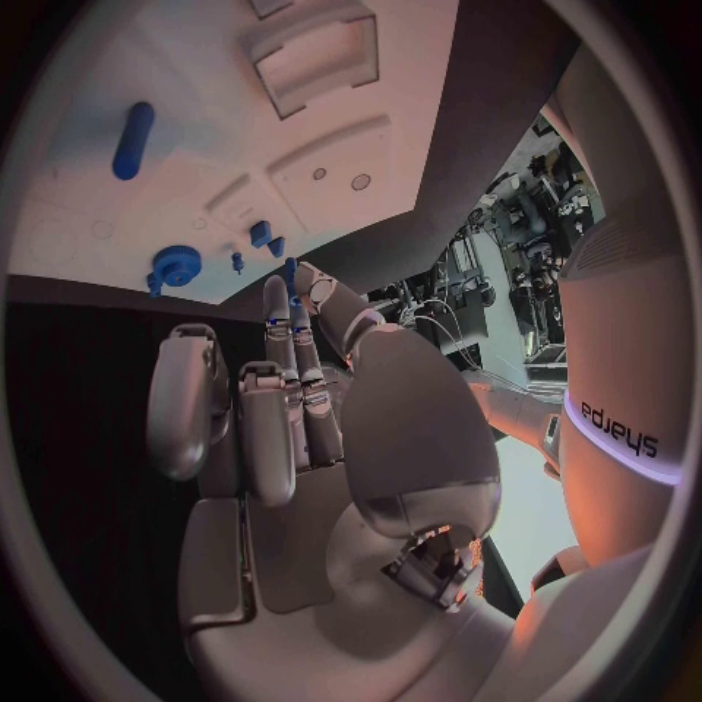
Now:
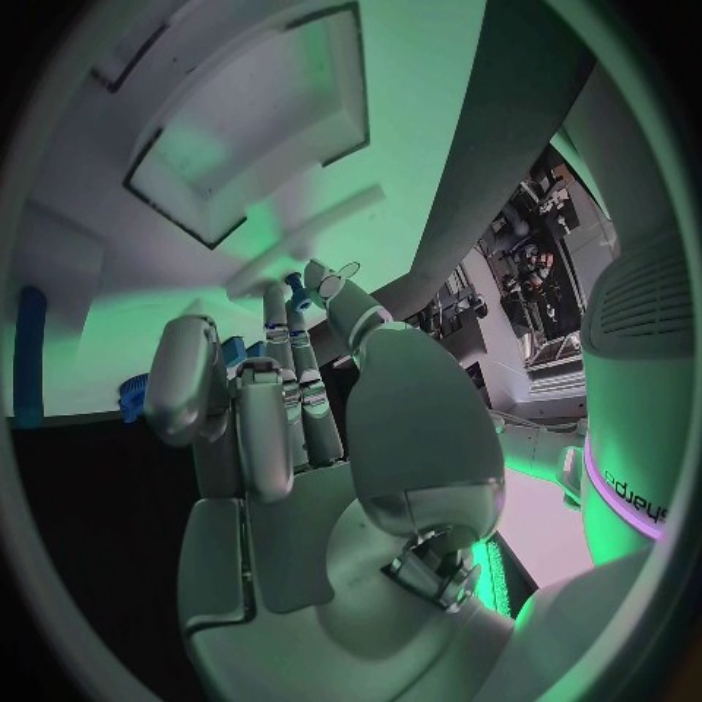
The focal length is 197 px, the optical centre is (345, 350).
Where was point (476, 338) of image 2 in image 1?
[479, 321]
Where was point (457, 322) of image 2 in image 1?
[462, 300]
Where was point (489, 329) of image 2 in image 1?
[493, 319]
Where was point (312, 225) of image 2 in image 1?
[337, 134]
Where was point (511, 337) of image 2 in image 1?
[514, 332]
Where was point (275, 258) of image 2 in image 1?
[308, 153]
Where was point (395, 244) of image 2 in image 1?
[399, 174]
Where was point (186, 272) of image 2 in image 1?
[244, 147]
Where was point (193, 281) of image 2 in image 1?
[247, 157]
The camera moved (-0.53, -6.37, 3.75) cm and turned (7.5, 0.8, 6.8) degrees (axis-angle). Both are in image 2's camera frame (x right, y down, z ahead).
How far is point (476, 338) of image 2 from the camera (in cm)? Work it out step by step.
In image 1: (479, 321)
Lens distortion: too large to triangulate
Depth by eye ≈ 137.6 cm
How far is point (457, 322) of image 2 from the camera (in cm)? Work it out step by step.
In image 1: (462, 300)
Lens distortion: too large to triangulate
Depth by eye ≈ 144.3 cm
